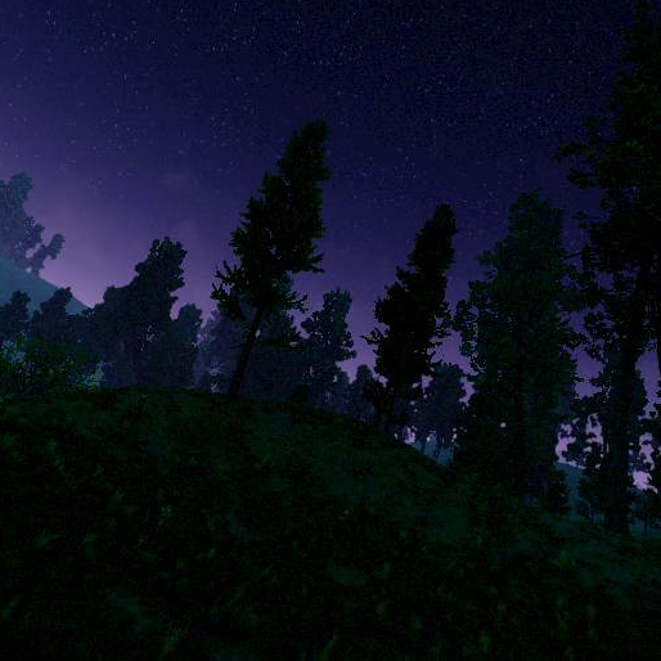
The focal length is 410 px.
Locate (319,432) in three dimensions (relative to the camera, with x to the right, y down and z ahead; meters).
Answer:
(-0.42, 4.34, 17.51)

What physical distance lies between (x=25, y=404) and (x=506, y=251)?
236 ft

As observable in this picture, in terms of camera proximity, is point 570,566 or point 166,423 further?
point 166,423

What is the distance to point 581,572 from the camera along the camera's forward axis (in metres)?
11.6

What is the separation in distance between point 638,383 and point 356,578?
8556 centimetres

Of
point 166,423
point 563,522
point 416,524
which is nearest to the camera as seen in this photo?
point 416,524

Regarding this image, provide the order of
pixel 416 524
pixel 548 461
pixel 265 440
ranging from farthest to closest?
pixel 548 461, pixel 265 440, pixel 416 524

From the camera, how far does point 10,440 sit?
25.9 feet

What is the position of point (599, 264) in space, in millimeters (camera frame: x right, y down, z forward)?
(20506, -5032, 30113)

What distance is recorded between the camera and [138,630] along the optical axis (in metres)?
4.56

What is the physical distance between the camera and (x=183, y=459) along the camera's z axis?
12.6 metres

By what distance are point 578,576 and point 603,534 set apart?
7.28 metres

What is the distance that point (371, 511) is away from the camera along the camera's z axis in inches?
510

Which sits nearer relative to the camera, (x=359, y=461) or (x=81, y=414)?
(x=81, y=414)

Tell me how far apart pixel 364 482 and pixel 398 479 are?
1812 millimetres

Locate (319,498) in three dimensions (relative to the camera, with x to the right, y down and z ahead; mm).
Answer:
(-324, 5521, 13565)

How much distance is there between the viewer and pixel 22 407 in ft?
43.6

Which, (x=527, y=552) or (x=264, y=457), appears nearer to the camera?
(x=527, y=552)

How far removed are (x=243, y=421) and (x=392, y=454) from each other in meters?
6.79

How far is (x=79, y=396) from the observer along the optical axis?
14907mm

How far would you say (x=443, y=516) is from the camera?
14.2 m

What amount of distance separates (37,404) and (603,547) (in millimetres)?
19874

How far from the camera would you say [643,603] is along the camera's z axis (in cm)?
1026
